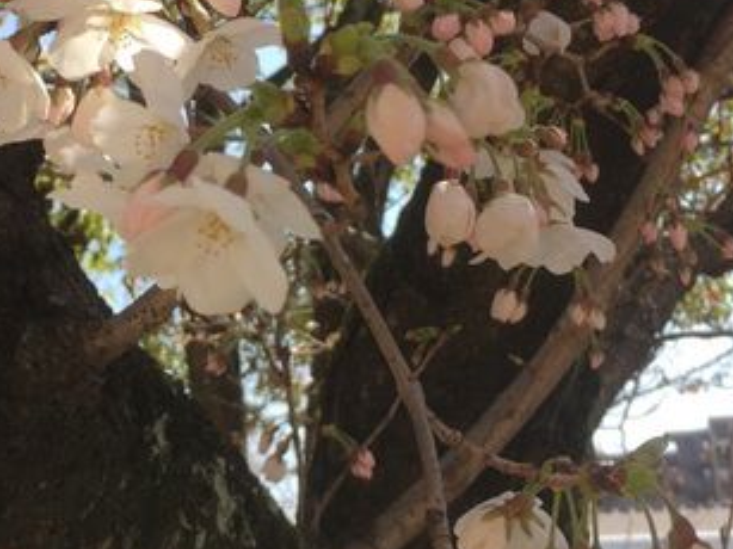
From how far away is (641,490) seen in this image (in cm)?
105

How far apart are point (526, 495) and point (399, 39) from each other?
471 mm

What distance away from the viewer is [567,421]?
2.30 m

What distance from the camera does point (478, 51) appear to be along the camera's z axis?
975 mm

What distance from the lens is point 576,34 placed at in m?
1.90

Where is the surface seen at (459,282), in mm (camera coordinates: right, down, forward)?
(144, 12, 2048)

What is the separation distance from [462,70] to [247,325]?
7.10 ft

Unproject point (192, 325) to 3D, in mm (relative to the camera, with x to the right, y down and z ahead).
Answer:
(-454, 134, 3332)

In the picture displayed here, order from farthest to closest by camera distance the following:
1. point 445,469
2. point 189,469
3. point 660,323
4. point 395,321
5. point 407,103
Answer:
point 660,323, point 395,321, point 445,469, point 189,469, point 407,103

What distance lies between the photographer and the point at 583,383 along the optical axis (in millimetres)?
2343

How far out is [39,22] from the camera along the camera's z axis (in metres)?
0.98

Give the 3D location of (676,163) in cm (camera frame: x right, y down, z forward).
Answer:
(41, -15, 175)

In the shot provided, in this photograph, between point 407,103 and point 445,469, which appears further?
point 445,469

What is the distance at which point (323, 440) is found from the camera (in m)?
2.29

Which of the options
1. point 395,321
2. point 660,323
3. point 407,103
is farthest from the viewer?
point 660,323

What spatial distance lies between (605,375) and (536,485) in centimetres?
159

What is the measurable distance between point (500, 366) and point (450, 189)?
47.1 inches

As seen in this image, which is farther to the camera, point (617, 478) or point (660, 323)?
point (660, 323)

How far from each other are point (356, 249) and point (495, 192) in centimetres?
209

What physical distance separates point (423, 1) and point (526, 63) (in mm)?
414

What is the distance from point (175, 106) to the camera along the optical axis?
0.79 meters

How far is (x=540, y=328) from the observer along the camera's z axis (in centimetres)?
211

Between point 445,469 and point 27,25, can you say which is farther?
point 445,469
